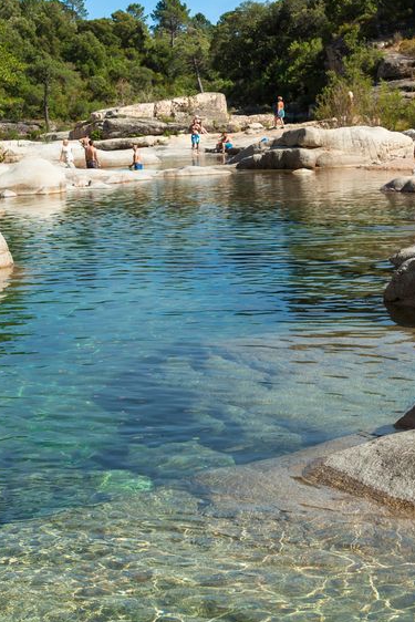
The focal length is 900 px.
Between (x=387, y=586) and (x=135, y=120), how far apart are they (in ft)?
214

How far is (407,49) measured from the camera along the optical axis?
72.4m

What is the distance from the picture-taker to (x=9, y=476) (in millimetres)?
6734

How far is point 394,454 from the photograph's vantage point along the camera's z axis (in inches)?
237

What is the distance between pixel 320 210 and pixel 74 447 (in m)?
18.0

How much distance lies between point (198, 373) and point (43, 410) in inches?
70.4

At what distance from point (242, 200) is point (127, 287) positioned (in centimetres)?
1433

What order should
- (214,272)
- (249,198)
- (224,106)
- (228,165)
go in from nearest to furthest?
1. (214,272)
2. (249,198)
3. (228,165)
4. (224,106)

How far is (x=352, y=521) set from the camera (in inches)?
217

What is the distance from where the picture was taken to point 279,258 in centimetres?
1720

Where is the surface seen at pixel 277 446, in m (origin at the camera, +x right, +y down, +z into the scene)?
(0.54, 1.07, 7.22)

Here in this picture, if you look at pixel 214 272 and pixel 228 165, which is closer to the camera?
pixel 214 272

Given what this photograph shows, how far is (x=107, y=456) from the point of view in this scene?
23.3ft

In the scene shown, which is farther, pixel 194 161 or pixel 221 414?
pixel 194 161

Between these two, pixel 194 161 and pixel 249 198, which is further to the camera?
pixel 194 161

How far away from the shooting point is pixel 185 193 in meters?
32.3

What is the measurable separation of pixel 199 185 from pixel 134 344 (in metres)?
25.1

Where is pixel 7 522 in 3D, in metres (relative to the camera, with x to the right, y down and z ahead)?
(-1.30, 1.37, 5.84)

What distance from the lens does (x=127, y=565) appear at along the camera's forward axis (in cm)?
510

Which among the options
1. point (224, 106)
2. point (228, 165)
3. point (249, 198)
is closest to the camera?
point (249, 198)

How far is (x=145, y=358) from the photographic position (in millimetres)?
10105

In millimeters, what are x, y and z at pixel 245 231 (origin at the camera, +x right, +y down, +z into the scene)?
(876, -1857, 21245)

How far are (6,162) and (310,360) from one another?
39.5 m
